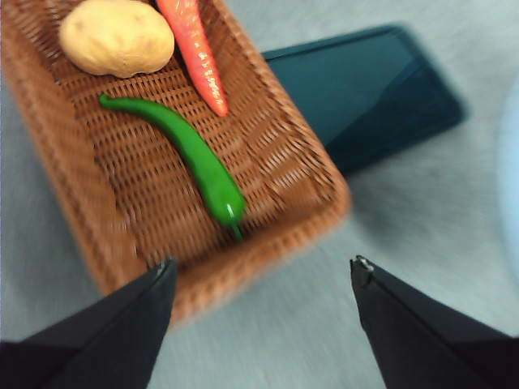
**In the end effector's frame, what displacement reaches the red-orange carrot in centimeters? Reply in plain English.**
The fingertips need to go 6.2 cm left, 7.2 cm up and 25.2 cm forward.

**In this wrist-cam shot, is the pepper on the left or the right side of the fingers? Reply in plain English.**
Looks like left.

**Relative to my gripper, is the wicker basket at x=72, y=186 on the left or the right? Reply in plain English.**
For the wicker basket, it's left.

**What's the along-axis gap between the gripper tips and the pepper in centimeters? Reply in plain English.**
Approx. 18.5 cm.

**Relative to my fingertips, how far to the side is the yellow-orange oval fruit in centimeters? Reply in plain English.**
I'd say 12.2 cm left.

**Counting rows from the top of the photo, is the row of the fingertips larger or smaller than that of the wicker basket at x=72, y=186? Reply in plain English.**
The row number is larger for the fingertips.

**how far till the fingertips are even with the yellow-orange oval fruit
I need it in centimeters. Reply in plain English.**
Around 21.9 cm to go.

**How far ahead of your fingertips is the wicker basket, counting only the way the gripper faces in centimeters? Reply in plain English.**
Approx. 11.9 cm.

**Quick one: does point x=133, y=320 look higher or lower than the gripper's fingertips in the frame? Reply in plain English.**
In the frame, point x=133, y=320 appears lower than the gripper's fingertips.

